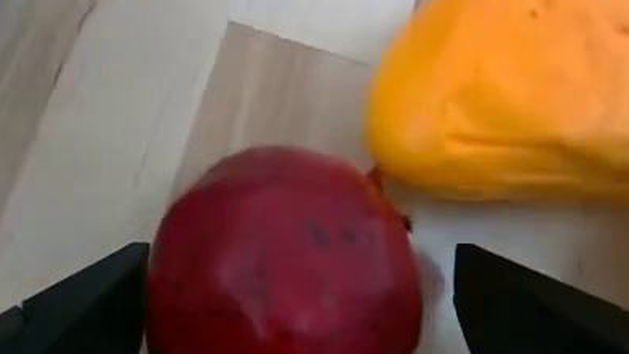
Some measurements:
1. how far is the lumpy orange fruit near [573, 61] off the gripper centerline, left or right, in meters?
0.041 meters right
